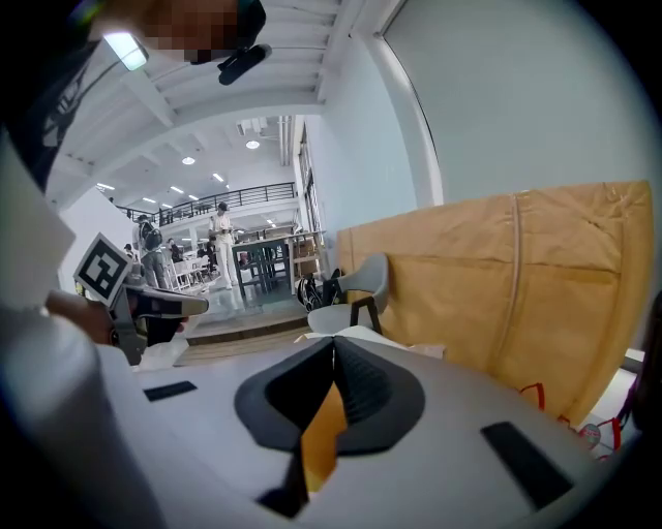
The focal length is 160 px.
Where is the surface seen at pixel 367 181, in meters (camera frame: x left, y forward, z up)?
(-0.262, 1.089, 0.591)

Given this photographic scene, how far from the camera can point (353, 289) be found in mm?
1158

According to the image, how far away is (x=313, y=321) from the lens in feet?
2.998

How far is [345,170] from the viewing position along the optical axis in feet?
4.606

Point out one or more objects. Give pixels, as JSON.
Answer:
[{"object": "pillow", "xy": [322, 439]}]

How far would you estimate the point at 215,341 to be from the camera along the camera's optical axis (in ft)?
4.128

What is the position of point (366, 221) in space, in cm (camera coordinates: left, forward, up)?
(-27.4, 123.1, 30.9)

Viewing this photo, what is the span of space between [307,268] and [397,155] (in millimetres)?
2657

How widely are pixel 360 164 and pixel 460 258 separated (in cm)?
102.4

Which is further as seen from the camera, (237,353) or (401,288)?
(237,353)

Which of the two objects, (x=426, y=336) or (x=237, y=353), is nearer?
(x=426, y=336)

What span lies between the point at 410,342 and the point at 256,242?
7.099 ft

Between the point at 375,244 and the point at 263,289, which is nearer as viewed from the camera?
the point at 375,244

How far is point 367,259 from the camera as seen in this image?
107.4cm

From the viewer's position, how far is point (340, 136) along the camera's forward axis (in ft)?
4.379

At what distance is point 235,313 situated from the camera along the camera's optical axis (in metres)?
1.631

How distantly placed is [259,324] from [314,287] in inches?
27.23

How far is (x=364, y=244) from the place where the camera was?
1.216 metres
